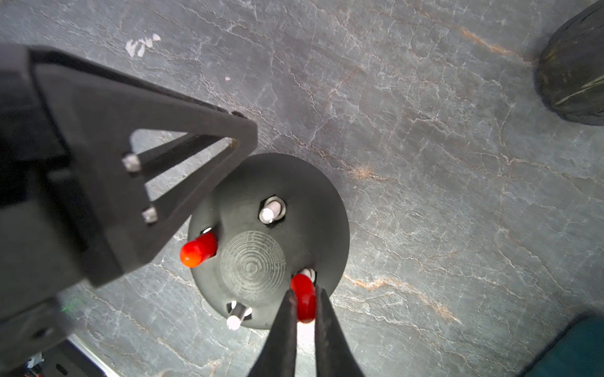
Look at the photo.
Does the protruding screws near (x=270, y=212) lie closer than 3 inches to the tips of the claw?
yes
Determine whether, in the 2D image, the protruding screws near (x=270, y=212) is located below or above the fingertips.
above
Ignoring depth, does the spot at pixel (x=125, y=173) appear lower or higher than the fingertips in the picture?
higher
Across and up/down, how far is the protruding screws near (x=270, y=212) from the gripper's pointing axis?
left by 0.8 inches / up by 0.9 inches
